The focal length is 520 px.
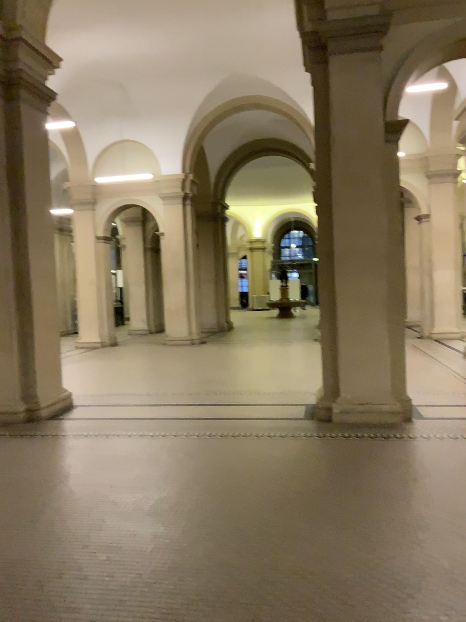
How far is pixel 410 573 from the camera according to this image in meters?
2.65

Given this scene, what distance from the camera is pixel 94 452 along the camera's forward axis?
477cm

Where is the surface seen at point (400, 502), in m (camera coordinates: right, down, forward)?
(1.14, 1.35, 3.51)

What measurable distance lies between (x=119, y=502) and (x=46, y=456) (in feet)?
4.52

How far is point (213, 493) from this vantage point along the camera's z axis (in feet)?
12.3

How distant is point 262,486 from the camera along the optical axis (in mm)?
3883

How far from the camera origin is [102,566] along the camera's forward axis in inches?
111

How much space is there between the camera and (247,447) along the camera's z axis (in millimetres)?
4820

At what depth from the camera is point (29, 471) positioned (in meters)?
4.36

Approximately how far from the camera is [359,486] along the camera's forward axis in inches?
151

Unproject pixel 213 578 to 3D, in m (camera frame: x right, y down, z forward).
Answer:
(-0.09, 1.41, 2.67)

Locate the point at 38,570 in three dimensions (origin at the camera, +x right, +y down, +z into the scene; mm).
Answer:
(-1046, 1443, 2801)

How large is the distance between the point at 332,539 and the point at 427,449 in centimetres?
196

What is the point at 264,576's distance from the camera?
2.67 m
